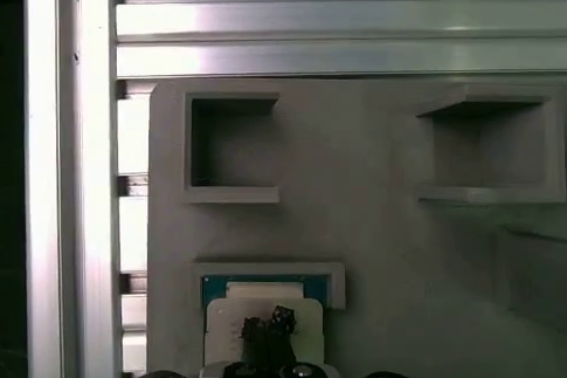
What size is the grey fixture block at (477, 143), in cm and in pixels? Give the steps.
Real span ≈ 4.8 cm
Endpoints: (429, 143), (564, 143)
Span in pixels = 564 − 429 = 135 px
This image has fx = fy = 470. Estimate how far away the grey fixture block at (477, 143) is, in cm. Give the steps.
Depth = focal length × real span / span in pixels = 470 × 4.8 / 135 = 16.7 cm
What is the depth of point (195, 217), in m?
0.186
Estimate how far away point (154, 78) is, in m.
0.194
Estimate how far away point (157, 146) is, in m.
0.187
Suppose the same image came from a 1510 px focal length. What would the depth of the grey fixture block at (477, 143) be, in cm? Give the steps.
Depth = focal length × real span / span in pixels = 1510 × 4.8 / 135 = 53.7 cm
